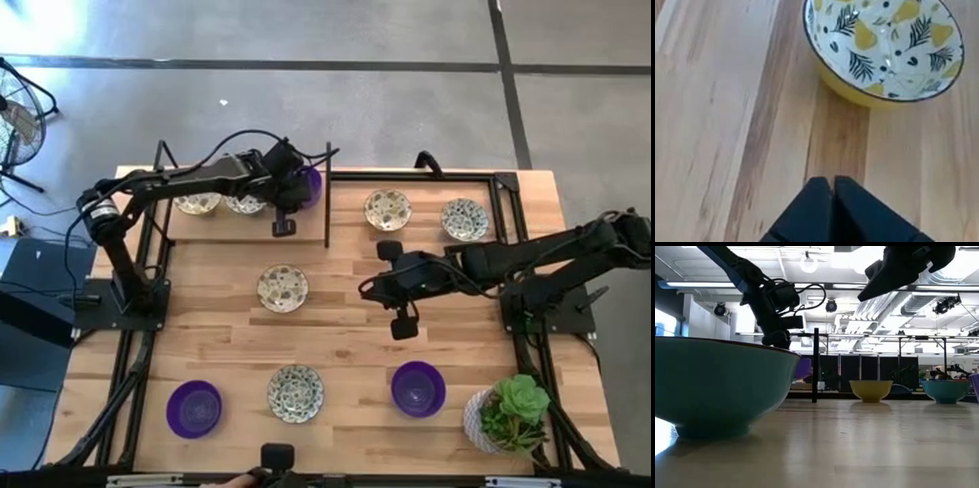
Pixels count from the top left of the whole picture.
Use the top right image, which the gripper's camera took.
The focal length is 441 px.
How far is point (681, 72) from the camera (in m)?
0.32
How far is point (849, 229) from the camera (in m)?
0.08
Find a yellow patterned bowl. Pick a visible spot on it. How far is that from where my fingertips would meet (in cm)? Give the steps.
Where the fingertips would meet: at (836, 196), depth ≈ 10.9 cm
Yellow patterned bowl: at (880, 34), depth ≈ 35.8 cm
Forward = object depth - fingertip depth = 35.8 - 10.9 = 24.9 cm
Right of the fingertips ≈ 5.9 cm
Down from the fingertips ≈ -9.0 cm
Distance = √(forward² + right² + down²) = √(24.9² + 5.9² + (-9.0)²) = 27.1 cm
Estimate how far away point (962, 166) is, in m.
0.34
